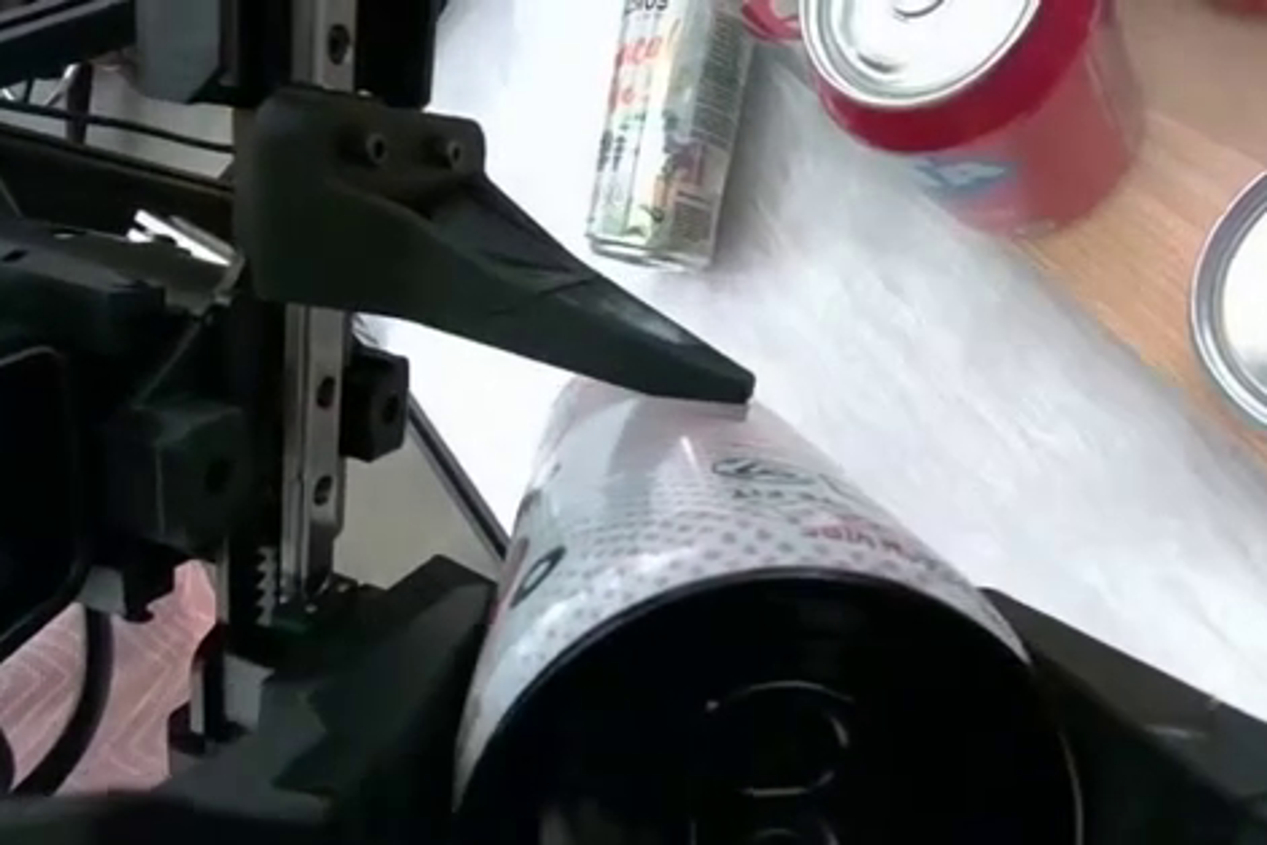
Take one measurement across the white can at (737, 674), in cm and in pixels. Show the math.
Physical span ≈ 4.9 cm
Opposite edges: (473, 675), (1027, 673)
Span in pixels = √((1027 − 473)² + (675 − 673)²) = 554 px
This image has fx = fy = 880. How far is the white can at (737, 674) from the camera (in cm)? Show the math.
Distance = focal length × physical span / span in pixels = 880 × 4.9 / 554 = 7.8 cm
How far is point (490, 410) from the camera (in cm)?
47.4
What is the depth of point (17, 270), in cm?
12.7
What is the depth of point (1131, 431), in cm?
30.6
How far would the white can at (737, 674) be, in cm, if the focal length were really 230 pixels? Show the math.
Distance = focal length × physical span / span in pixels = 230 × 4.9 / 554 = 2.0 cm
